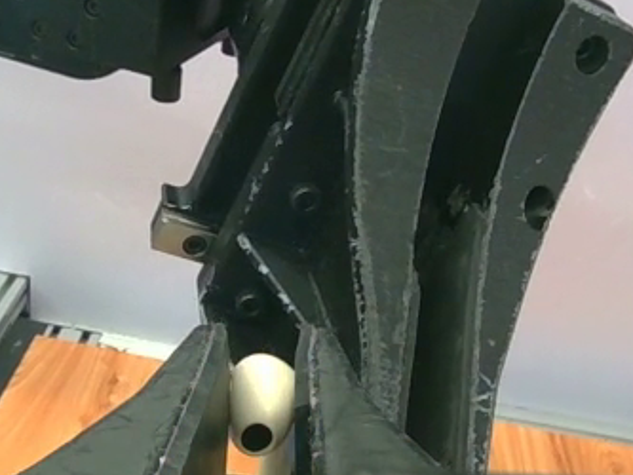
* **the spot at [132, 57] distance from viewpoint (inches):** 10
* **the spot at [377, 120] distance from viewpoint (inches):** 6
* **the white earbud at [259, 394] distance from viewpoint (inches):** 5
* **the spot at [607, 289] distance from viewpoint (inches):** 31
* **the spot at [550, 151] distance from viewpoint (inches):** 7
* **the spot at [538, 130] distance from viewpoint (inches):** 6
